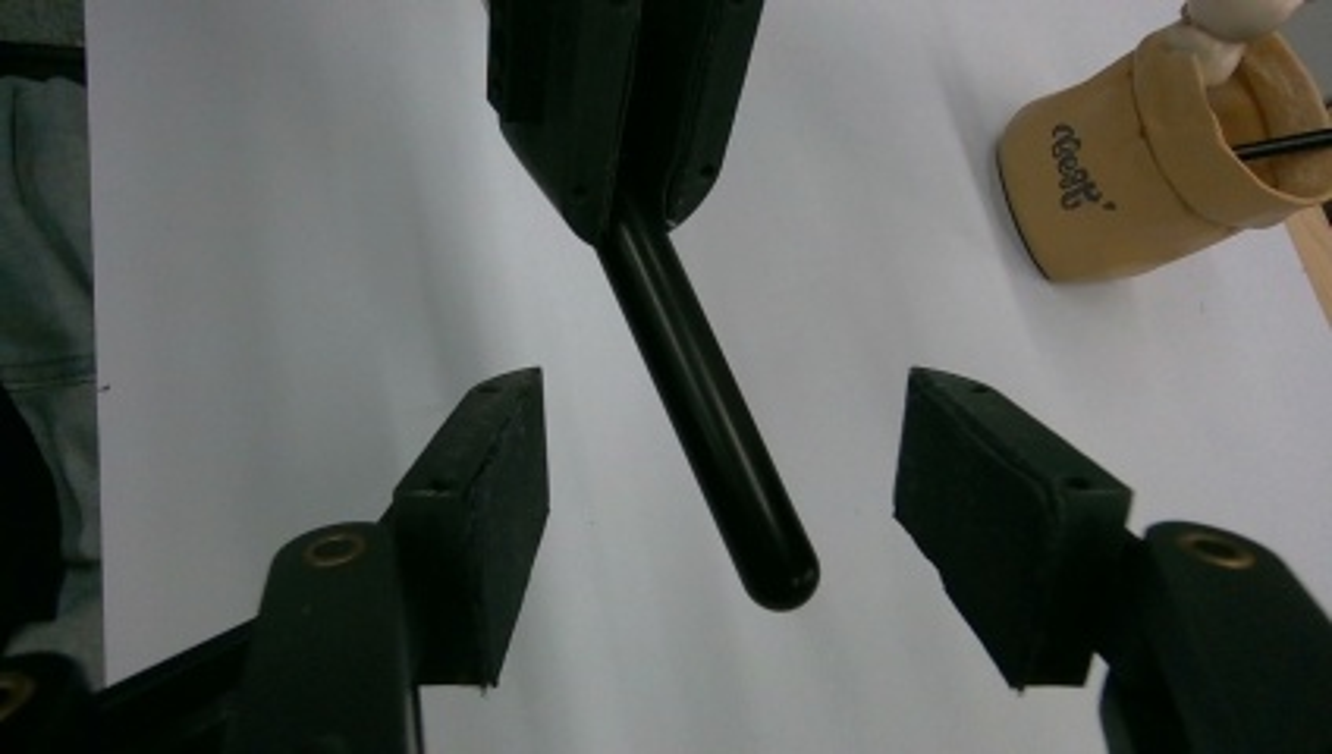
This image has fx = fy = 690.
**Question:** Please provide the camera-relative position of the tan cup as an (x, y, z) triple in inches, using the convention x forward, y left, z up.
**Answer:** (9.3, -6.4, 2.6)

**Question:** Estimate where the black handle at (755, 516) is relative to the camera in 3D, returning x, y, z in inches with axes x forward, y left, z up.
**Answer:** (4.0, -0.5, -0.8)

